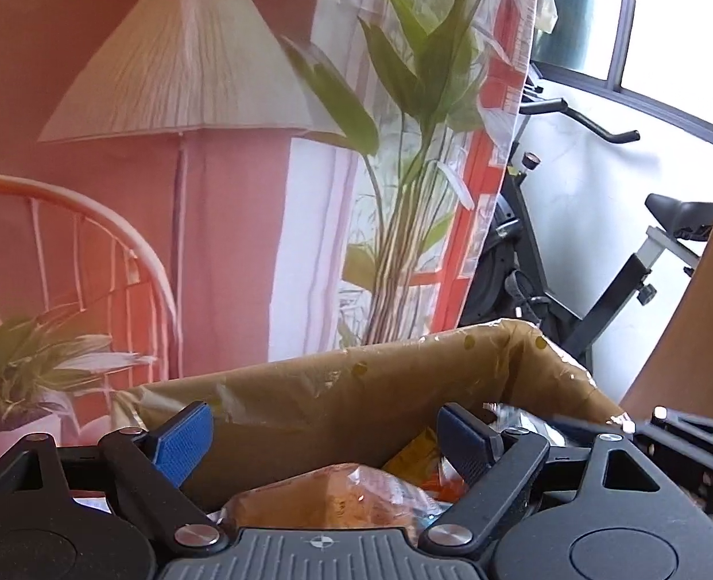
[request] Now determine: the spot at (452, 223) or the spot at (570, 255), which is farther from the camera?
[reply] the spot at (570, 255)
[request] What's the distance to the spot at (424, 28) from the camera position?
[reply] approximately 0.400 meters
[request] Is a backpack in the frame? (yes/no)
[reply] no
[request] Quick one: depth of the box located at (387, 378)?
[reply] approximately 0.261 meters
